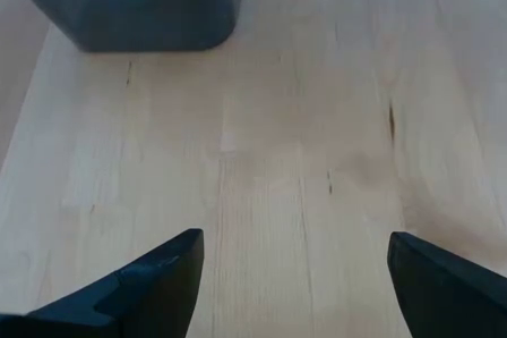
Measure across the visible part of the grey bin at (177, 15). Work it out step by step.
Actual size ~ 11.4 cm
Edges: (46, 14), (237, 14)
Size in the image = 237 - 46 = 191 px
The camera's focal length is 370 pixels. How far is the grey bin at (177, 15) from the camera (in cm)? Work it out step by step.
Depth = focal length * actual size / size in the image = 370 * 11.4 / 191 = 22.1 cm
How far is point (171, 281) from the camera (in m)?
0.082
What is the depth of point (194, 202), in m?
0.198
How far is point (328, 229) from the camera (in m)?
0.183
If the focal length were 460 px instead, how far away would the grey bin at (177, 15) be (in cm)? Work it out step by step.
Depth = focal length * actual size / size in the image = 460 * 11.4 / 191 = 27.5 cm
